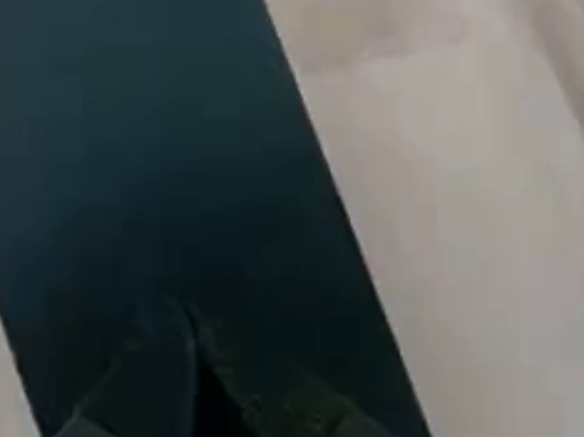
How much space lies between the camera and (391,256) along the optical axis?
153 millimetres

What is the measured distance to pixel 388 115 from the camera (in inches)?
6.10

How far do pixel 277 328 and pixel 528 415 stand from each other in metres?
0.056

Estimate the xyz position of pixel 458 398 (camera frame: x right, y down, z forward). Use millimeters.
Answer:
(29, 32, 154)

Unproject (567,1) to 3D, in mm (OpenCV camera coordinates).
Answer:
(49, -40, 161)

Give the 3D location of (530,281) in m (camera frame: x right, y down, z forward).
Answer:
(0.041, 0.011, 0.157)

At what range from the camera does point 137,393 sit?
0.249 ft

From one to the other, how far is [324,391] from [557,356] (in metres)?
0.087

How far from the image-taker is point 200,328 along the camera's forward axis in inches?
3.78

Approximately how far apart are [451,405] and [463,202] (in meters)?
0.037

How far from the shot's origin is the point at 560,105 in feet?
0.522

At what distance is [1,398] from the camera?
142 mm

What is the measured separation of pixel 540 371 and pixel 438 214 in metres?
0.033

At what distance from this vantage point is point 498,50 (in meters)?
0.158

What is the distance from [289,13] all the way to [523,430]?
0.086 metres

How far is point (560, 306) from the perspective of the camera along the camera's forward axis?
0.157m

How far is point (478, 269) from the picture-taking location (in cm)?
15.5
